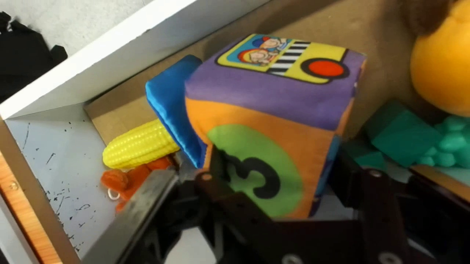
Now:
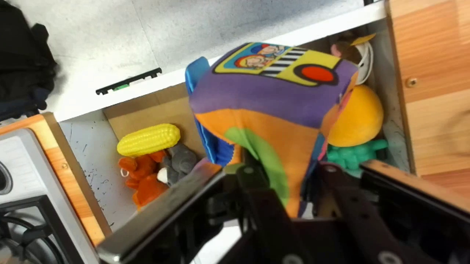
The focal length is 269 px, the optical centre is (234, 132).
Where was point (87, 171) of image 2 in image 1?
[52, 192]
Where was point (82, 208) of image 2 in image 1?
[45, 250]
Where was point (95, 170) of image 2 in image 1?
[66, 191]
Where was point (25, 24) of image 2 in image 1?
[45, 46]
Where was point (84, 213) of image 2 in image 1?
[49, 257]
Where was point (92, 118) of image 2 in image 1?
[65, 117]
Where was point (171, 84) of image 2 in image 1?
[152, 29]
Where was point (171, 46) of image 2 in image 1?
hidden
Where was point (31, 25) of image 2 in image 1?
[50, 47]
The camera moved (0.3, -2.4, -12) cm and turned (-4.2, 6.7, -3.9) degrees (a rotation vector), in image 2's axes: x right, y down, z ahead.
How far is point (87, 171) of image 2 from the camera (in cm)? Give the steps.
In image 1: (52, 192)
Lens distortion: small
Corrected for the turn = (52, 192) rotated by (4.2, -6.7, 3.9) degrees = (1, 162)
Parallax in x = 1 - 87 = -86 px
Pixels from centre = 1 - 234 = -233 px
Depth = (focal length * move right - pixels from centre * move ahead) / parallax = (269 * 0.3 - (-233) * (-12)) / (-86) = (80.7 - 2796) / (-86) = -2715.3 / (-86) = 31.6 cm
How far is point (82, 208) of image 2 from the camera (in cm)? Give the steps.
In image 1: (45, 250)
Lens distortion: small
Corrected for the turn = (45, 250) rotated by (4.2, -6.7, 3.9) degrees = (-8, 222)
Parallax in x = -8 - 82 = -90 px
Pixels from centre = -8 - 234 = -242 px
Depth = (focal length * move right - pixels from centre * move ahead) / parallax = (269 * 0.3 - (-242) * (-12)) / (-90) = (80.7 - 2904) / (-90) = -2823.3 / (-90) = 31.4 cm
